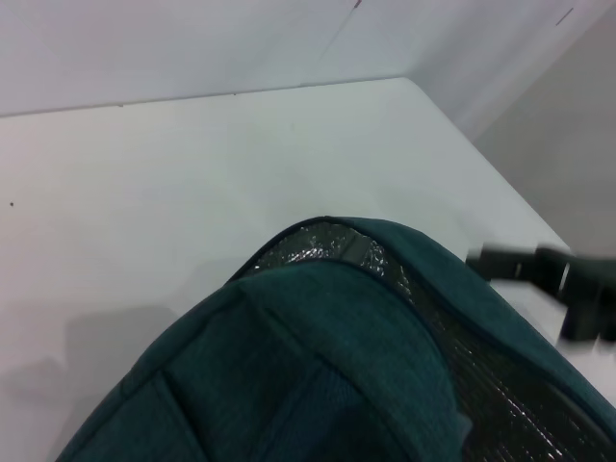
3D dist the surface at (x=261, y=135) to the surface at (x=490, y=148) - 41.8 inches
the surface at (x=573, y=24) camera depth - 46.1 inches
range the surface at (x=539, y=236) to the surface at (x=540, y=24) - 17.3 inches
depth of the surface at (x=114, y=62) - 16.6 inches
